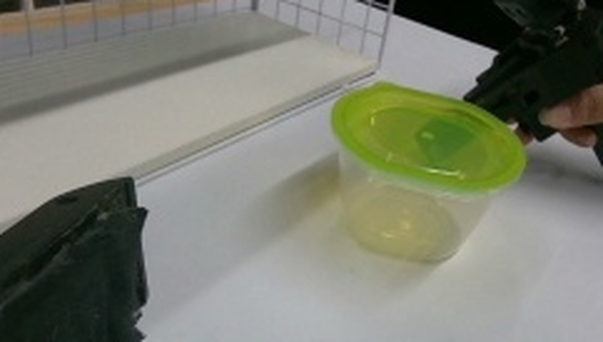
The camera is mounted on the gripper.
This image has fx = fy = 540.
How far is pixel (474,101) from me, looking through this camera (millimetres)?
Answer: 354 millimeters
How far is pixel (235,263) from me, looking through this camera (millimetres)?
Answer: 271 millimeters
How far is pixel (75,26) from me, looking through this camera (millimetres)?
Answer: 472 millimeters
